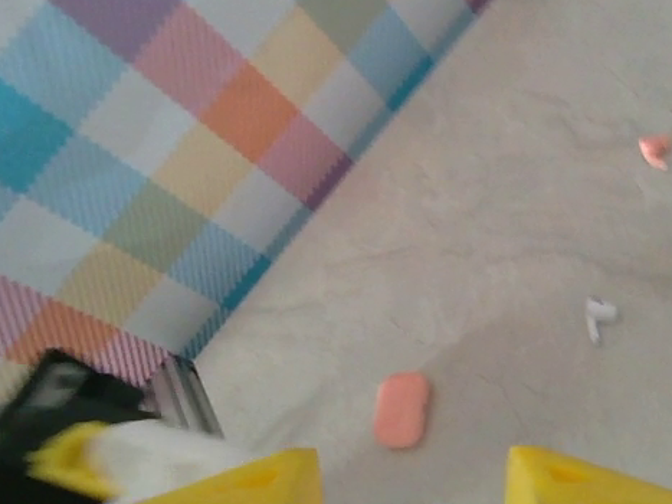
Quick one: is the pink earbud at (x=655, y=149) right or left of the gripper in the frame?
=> right
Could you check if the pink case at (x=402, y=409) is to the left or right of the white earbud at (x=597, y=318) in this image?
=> left
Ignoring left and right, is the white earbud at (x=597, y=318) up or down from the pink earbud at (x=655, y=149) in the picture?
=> down
